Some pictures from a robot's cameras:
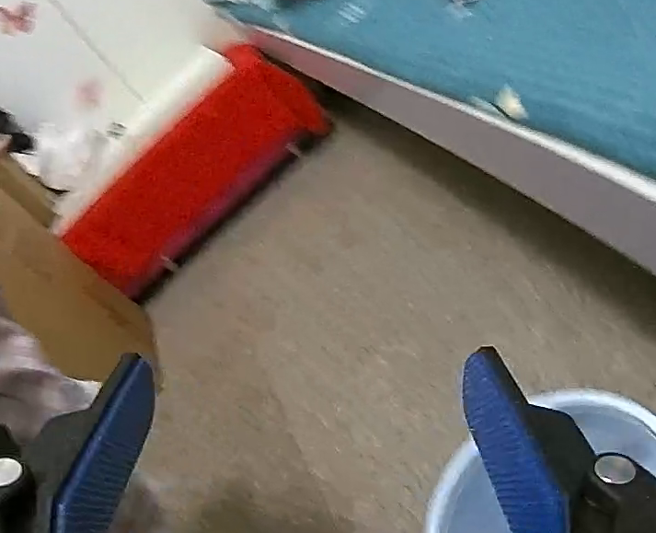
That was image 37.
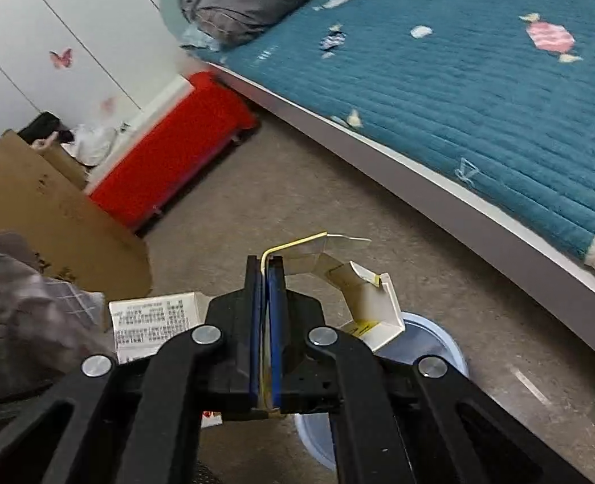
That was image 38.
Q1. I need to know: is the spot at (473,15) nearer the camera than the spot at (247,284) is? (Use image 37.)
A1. yes

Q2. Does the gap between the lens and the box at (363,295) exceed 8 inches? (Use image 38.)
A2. no

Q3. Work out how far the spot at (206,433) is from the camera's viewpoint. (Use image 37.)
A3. From the lens, the spot at (206,433) is about 45.3 inches away.

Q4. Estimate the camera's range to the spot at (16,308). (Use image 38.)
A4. The camera depth at the spot at (16,308) is 11.5 inches.

